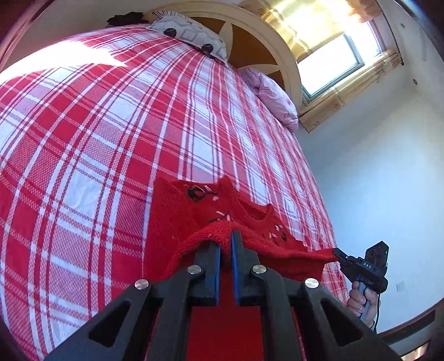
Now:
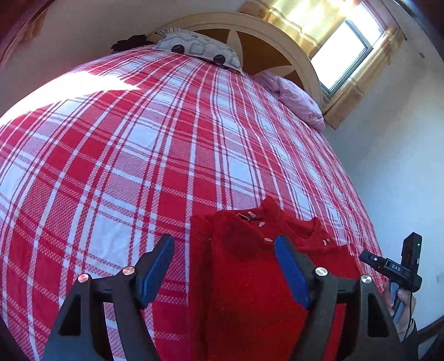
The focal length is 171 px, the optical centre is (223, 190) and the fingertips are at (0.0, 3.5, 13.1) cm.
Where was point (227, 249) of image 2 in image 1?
[181, 215]
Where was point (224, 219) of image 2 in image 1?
[181, 188]
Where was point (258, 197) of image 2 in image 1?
[216, 175]
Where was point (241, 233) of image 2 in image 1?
[195, 203]
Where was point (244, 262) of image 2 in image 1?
[195, 226]
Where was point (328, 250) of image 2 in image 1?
[279, 236]
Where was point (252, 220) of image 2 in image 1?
[207, 193]
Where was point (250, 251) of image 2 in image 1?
[202, 220]
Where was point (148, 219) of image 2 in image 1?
[117, 179]
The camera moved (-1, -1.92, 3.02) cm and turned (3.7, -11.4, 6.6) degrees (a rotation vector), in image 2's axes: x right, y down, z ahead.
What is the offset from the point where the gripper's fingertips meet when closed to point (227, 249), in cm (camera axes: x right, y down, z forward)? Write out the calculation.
Same point in image 1: (181, 215)
Lens distortion: too large to triangulate
Depth by eye ≈ 17.4 cm
Right of the camera ≈ 0.5 cm
Down from the camera ≈ 6.3 cm
Offset = (right, down, depth) − fingertips = (0.5, 6.3, 17.4) − (0.0, 3.5, 13.1) = (0.5, 2.8, 4.3) cm
Would closing now pinch that exact spot? no
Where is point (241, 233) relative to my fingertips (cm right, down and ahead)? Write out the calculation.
Same point in image 1: (195, 203)
Lens distortion: too large to triangulate
Depth by eye ≈ 19.3 cm
Right of the camera ≈ 2.1 cm
Down from the camera ≈ 5.0 cm
Offset = (right, down, depth) − fingertips = (2.1, 5.0, 19.3) − (0.0, 3.5, 13.1) = (2.1, 1.5, 6.2) cm
Would closing now pinch that exact spot? no
